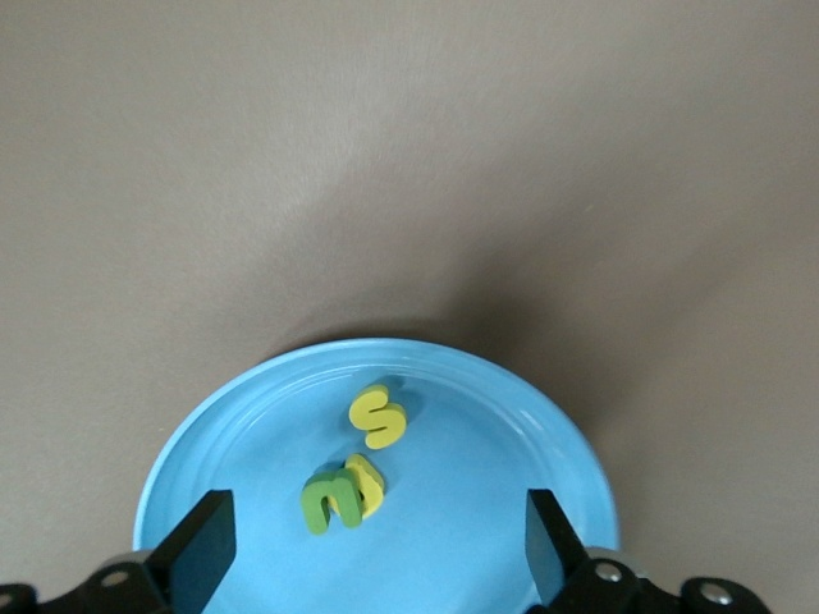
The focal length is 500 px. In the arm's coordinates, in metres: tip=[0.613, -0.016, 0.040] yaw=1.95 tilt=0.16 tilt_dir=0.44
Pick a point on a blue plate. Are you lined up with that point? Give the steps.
Blue plate: pixel (439, 550)
Spot straight below the gripper: (387, 443)
Gap right in the picture ≈ 0.022 m
Gap up in the picture ≈ -0.056 m
Picture right, in the arm's axes = (cos(yaw), sin(yaw)) = (cos(1.95), sin(1.95)) = (-0.370, 0.929)
Picture up, in the arm's axes = (-sin(yaw), cos(yaw)) = (-0.929, -0.370)
Move = gap right × picture right + gap up × picture up = 0.022 × (-0.370, 0.929) + (-0.056) × (-0.929, -0.370) = (0.044, 0.041) m
Target = tip + move = (0.613, -0.016) + (0.044, 0.041) = (0.657, 0.025) m
Distance to move = √(0.044² + 0.041²) = 0.060 m
Lined up (within 0.02 m)? 0.060 ≥ 0.02, so no
